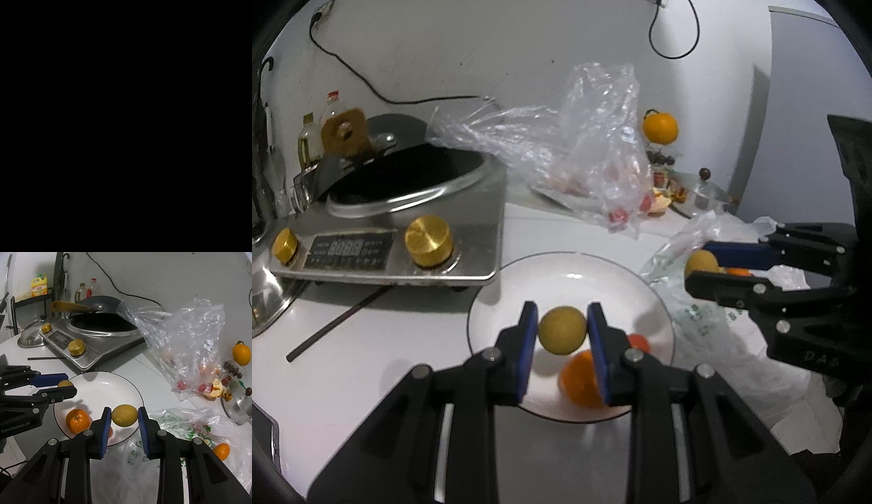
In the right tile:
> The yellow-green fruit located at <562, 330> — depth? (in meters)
approximately 0.108 m
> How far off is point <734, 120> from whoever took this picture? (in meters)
approximately 0.643 m
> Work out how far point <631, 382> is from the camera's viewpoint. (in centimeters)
approximately 6.7 cm
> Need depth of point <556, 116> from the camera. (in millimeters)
approximately 401 mm
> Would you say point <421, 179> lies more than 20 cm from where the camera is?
yep
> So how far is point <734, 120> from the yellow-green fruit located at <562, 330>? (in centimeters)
approximately 103.3 cm
